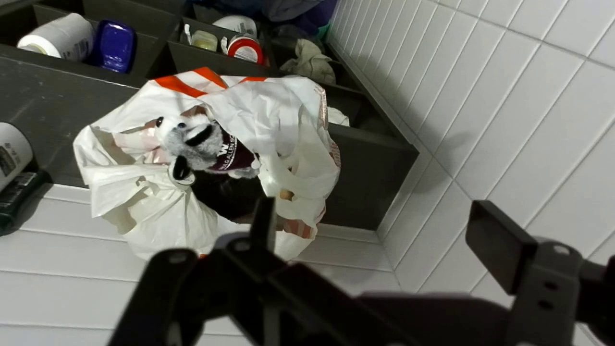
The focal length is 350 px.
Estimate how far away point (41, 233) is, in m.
0.519
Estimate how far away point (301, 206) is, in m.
0.387
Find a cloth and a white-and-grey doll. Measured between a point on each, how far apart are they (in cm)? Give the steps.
Cloth: pixel (310, 66), depth ≈ 113.4 cm
White-and-grey doll: pixel (208, 150), depth ≈ 40.2 cm
Difference across the image ≈ 33.9 cm
Depth difference = 113.4 - 40.2 = 73.2 cm
Distance = √(difference across the image² + depth difference²) = √(33.9² + 73.2²) = 80.7 cm
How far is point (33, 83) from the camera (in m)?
0.501
